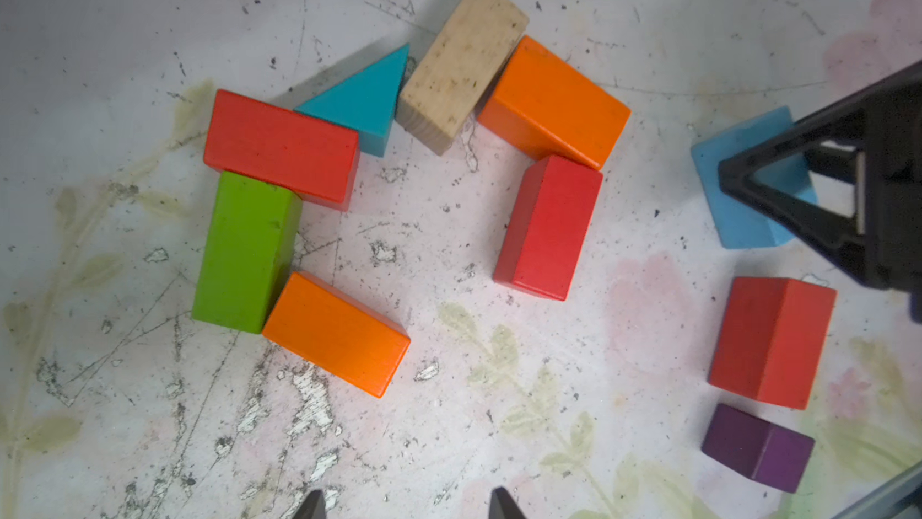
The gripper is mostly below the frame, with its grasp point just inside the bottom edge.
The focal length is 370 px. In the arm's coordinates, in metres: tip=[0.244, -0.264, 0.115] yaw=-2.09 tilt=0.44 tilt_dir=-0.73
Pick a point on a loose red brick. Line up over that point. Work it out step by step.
Loose red brick: pixel (771, 343)
Where the gripper would land: (389, 395)
Gap right in the image ≈ 0.189 m
Gap up in the image ≈ 0.028 m
Image right, in the arm's axes = (cos(yaw), sin(yaw)) = (cos(-2.09), sin(-2.09)) = (-0.496, -0.868)
Image up, in the arm's axes = (-sin(yaw), cos(yaw)) = (0.868, -0.496)
Move = gap right × image right + gap up × image up = 0.189 × (-0.496, -0.868) + 0.028 × (0.868, -0.496) = (-0.069, -0.178) m
Target = tip + move = (0.244, -0.264) + (-0.069, -0.178) = (0.175, -0.442) m
Distance to move = √((-0.069)² + (-0.178)²) = 0.191 m
Lined up already (within 0.02 m)? 0.191 ≥ 0.02, so no
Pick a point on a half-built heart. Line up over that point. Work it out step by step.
Half-built heart: pixel (245, 252)
Where the gripper would land: (389, 395)
Gap right in the image ≈ -0.063 m
Gap up in the image ≈ 0.068 m
Image right, in the arm's axes = (cos(yaw), sin(yaw)) = (cos(-2.09), sin(-2.09)) = (-0.496, -0.868)
Image up, in the arm's axes = (-sin(yaw), cos(yaw)) = (0.868, -0.496)
Move = gap right × image right + gap up × image up = -0.063 × (-0.496, -0.868) + 0.068 × (0.868, -0.496) = (0.090, 0.021) m
Target = tip + move = (0.244, -0.264) + (0.090, 0.021) = (0.334, -0.243) m
Distance to move = √(0.090² + 0.021²) = 0.092 m
Lined up already (within 0.02 m)? 0.092 ≥ 0.02, so no
